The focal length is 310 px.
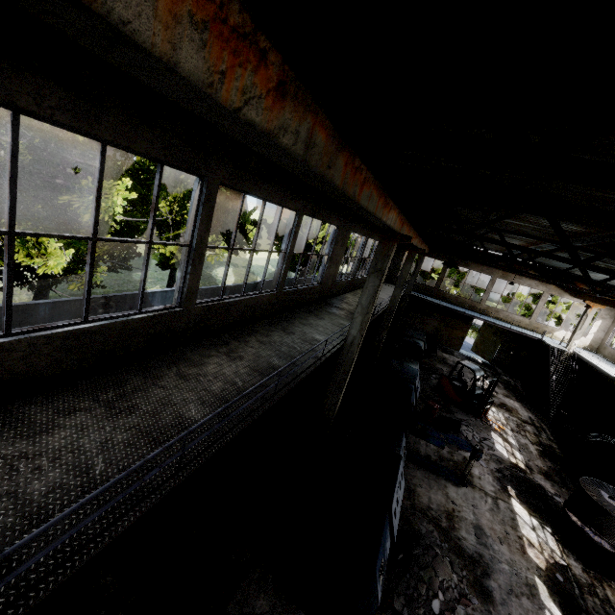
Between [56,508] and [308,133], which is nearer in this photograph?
[308,133]

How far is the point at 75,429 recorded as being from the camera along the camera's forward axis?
13.0ft

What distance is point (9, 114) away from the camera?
3.18 m

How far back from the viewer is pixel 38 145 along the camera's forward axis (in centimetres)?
729

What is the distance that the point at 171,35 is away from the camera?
1281mm

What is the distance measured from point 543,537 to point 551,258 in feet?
29.8

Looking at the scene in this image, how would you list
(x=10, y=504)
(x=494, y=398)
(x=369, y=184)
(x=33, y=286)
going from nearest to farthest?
1. (x=10, y=504)
2. (x=369, y=184)
3. (x=33, y=286)
4. (x=494, y=398)

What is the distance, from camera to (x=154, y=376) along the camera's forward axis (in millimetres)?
5473

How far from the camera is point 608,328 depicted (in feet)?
80.8

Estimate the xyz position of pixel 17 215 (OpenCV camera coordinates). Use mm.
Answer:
(-8443, -2674, 8961)

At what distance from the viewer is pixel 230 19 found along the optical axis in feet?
4.92

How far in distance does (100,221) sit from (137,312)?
7.20 meters

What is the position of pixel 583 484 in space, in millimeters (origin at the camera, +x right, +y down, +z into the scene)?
(9300, 5968, 10352)

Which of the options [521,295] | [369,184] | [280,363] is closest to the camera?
[369,184]

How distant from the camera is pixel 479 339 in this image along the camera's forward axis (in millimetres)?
30281

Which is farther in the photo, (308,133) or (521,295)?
(521,295)

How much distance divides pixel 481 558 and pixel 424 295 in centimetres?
2327

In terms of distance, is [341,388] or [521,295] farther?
[521,295]

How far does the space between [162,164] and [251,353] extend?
4323 millimetres

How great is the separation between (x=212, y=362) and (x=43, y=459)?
3231 millimetres

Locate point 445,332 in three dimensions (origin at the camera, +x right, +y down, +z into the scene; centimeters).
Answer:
(1333, 246, 2973)

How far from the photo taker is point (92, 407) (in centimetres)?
437

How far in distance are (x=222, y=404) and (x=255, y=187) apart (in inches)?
187
